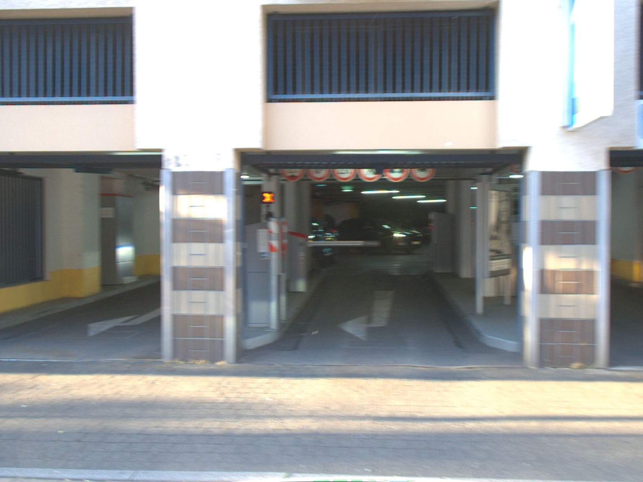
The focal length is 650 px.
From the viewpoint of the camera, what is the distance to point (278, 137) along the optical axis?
7.24m

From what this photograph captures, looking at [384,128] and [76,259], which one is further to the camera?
[76,259]

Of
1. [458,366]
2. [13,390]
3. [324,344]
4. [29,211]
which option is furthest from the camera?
[29,211]

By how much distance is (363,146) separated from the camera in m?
7.18

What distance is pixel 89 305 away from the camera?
1187 centimetres

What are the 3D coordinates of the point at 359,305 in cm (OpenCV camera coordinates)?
(68, 109, 1149)

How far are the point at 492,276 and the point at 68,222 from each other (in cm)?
744

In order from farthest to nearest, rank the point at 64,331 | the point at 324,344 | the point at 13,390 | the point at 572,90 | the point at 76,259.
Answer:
the point at 76,259, the point at 64,331, the point at 324,344, the point at 572,90, the point at 13,390

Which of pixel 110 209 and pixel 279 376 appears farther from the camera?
pixel 110 209

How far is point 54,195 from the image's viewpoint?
38.8 feet

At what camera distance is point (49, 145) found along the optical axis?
742cm

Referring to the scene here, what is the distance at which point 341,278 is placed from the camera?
52.2 ft

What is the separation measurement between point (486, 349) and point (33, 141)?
5794 millimetres

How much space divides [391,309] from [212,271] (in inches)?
185

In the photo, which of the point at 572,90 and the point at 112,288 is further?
the point at 112,288

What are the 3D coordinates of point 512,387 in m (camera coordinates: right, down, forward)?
(1.87, 1.36, 6.32)

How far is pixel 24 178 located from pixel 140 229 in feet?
16.9

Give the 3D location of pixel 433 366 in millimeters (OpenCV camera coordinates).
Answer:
(1211, 1298, 7003)

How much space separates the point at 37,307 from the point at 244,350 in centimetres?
527

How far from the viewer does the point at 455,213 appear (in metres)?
16.0

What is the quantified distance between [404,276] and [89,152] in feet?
32.8

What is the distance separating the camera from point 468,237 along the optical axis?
14481 mm

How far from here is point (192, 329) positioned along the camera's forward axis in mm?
7171
